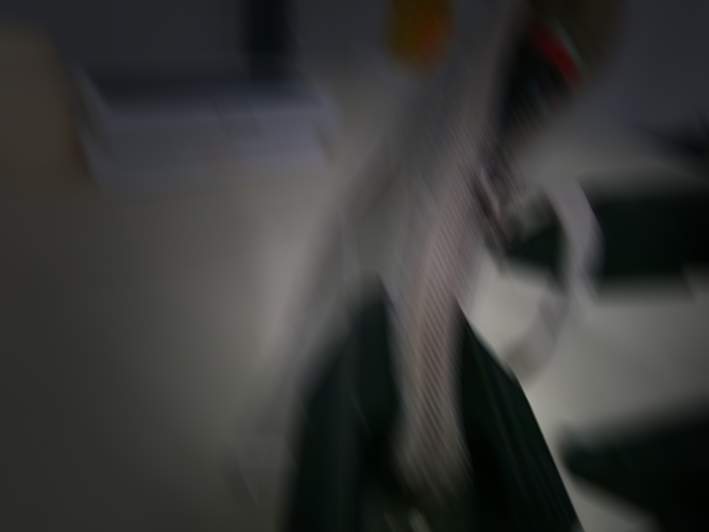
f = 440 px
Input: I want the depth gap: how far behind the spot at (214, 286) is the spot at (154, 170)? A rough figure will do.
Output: About 8 centimeters.
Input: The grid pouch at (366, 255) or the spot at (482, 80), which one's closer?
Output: The spot at (482, 80).
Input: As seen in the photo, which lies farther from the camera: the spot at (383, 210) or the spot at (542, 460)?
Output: The spot at (383, 210).
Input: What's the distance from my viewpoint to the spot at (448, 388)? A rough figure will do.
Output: About 6 centimeters.
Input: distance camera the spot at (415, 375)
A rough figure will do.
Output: About 6 centimeters.
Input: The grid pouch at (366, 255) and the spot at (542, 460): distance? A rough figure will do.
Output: About 7 centimeters.
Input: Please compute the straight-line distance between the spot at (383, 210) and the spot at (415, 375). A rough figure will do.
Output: About 6 centimeters.
